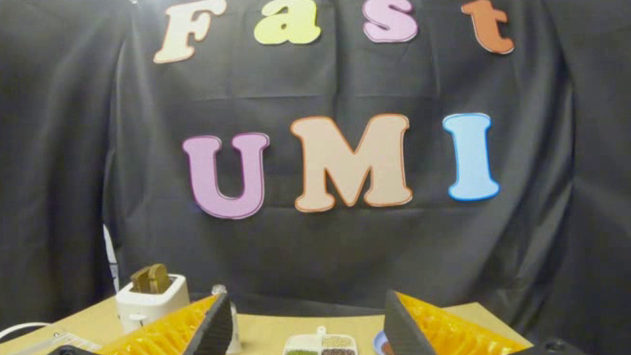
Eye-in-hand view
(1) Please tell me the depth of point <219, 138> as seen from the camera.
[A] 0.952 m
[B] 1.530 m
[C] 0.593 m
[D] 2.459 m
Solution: A
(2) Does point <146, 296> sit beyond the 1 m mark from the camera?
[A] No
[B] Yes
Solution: A
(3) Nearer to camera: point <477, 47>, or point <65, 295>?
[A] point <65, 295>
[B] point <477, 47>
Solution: A
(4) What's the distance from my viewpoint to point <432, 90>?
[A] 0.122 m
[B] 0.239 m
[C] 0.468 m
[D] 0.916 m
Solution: D
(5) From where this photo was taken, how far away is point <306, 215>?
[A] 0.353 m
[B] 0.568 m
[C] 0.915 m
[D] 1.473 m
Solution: C
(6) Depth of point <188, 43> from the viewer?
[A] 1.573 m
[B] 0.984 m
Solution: B
